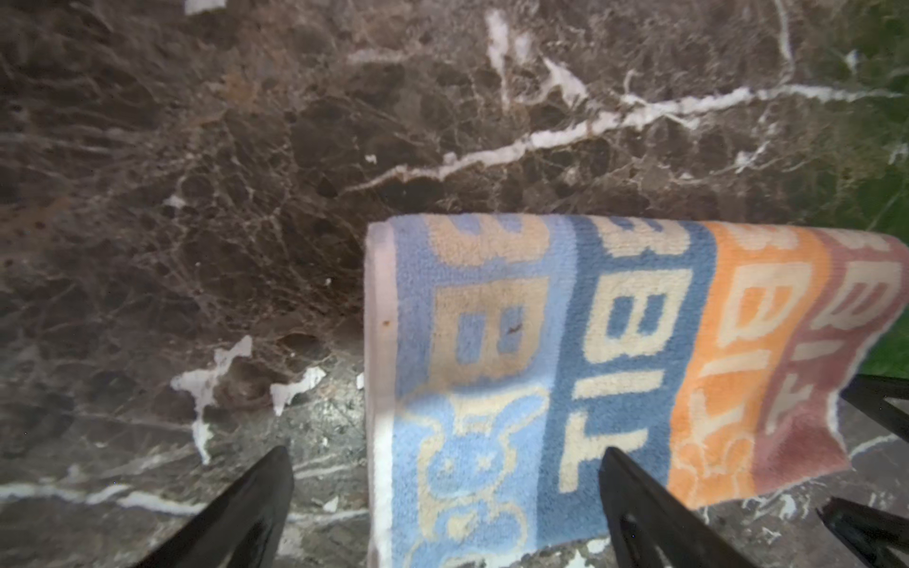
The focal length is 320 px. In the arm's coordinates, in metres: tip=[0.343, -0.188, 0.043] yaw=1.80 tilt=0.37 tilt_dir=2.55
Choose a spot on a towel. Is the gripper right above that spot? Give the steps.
Towel: at (560, 338)
Where the gripper would land: (429, 440)
Offset right in the picture ≈ 0.048 m
Offset up in the picture ≈ 0.028 m
Picture right, in the arm's axes = (cos(yaw), sin(yaw)) = (cos(1.80), sin(1.80)) = (-0.227, 0.974)
Picture up, in the arm's axes = (-sin(yaw), cos(yaw)) = (-0.974, -0.227)
Move = offset right * picture right + offset up * picture up = 0.048 * (-0.227, 0.974) + 0.028 * (-0.974, -0.227) = (-0.038, 0.040) m
Target = tip + move = (0.343, -0.188) + (-0.038, 0.040) = (0.305, -0.148) m
Length of the move = sqrt((-0.038)^2 + 0.040^2) = 0.055 m
Lined up (within 0.02 m)? 0.055 >= 0.02, so no
